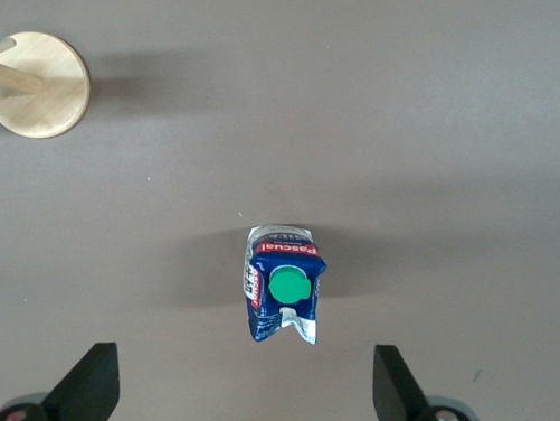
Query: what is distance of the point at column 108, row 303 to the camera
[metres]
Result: about 0.565 metres
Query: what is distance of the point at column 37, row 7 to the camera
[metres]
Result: about 0.510 metres
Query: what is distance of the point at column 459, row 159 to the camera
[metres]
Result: about 0.557 metres
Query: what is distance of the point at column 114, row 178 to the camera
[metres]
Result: about 0.543 metres
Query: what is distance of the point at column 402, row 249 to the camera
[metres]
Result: about 0.571 metres
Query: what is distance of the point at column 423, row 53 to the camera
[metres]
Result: about 0.537 metres
